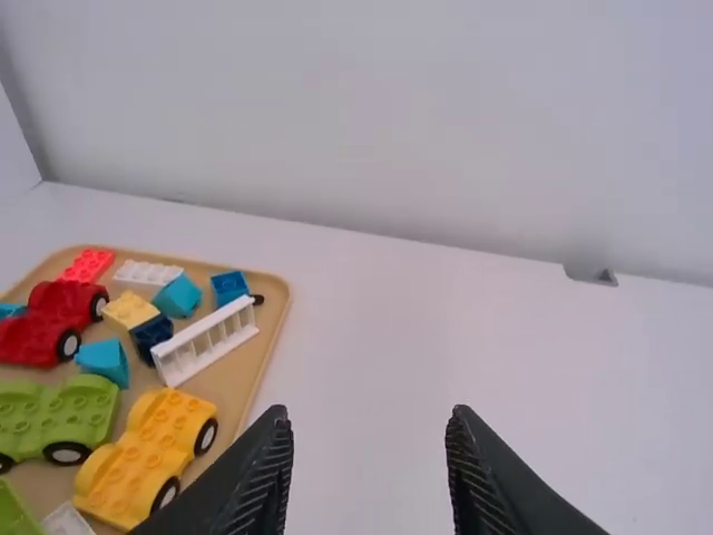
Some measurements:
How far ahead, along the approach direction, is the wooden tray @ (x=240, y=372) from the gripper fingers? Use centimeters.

Approximately 23.9 centimeters.

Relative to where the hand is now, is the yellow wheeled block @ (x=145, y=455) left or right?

Going by the photo, left.

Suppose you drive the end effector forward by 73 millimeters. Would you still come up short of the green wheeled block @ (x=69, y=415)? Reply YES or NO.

YES

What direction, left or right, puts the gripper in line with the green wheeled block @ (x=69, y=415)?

For the green wheeled block @ (x=69, y=415), it's left.

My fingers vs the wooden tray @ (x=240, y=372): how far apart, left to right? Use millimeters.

My estimate is 113 millimeters to the left.

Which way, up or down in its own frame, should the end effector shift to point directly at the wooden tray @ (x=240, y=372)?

In the tool frame, pointing straight at the wooden tray @ (x=240, y=372) requires the gripper to move down.

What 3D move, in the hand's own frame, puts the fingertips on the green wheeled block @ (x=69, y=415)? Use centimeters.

It's 22.0 centimeters to the left, 16.3 centimeters down and 16.9 centimeters forward.

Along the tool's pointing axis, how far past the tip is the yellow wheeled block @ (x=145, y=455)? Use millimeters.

Something like 144 millimeters.

